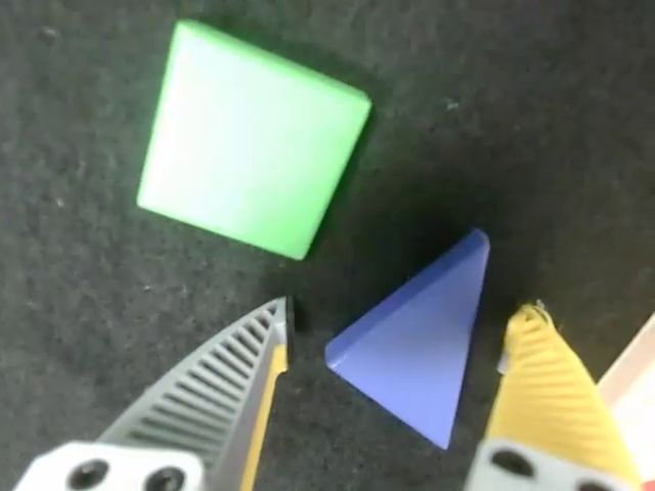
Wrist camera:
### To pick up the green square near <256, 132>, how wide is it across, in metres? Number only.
0.03

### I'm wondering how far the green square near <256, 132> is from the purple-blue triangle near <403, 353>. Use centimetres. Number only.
6

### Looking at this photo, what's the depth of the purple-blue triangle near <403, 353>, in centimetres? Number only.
11

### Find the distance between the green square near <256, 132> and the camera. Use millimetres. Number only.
82

